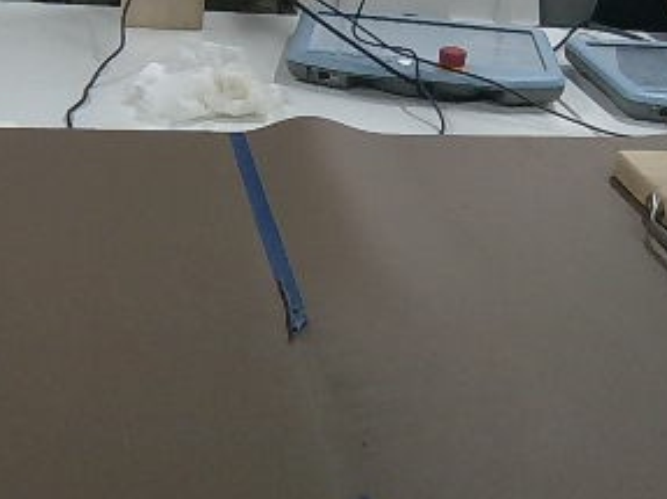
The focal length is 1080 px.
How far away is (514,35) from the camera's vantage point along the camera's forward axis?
1266 mm

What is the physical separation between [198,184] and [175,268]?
10.1 cm

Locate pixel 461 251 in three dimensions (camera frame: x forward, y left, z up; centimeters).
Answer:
(57.6, -6.8, -0.1)

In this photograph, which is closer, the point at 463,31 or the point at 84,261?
the point at 84,261

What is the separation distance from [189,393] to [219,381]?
1.4 cm

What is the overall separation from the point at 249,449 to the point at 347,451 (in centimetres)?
3.7

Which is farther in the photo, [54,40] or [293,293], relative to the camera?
[54,40]

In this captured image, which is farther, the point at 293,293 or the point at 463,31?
the point at 463,31

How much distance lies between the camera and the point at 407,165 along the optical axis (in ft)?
2.218

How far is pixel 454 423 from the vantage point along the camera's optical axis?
1.431ft

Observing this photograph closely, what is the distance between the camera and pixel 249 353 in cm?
47.1

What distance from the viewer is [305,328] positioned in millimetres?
492

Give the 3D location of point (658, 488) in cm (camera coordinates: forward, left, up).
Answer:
(41.0, -12.3, -9.1)

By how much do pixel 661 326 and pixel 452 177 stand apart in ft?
0.618

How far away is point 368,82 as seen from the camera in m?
1.119

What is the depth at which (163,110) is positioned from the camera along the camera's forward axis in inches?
39.12

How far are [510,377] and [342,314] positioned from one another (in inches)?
3.32

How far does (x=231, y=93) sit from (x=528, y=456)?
25.91 inches

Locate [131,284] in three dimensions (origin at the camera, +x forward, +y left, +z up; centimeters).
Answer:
(51.5, 9.4, -1.6)

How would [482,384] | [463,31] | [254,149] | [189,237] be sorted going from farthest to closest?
[463,31] → [254,149] → [189,237] → [482,384]

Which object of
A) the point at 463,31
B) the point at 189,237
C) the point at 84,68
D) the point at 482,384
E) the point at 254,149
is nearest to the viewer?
the point at 482,384

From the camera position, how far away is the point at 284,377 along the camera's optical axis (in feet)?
1.499

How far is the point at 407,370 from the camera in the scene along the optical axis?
0.468 meters
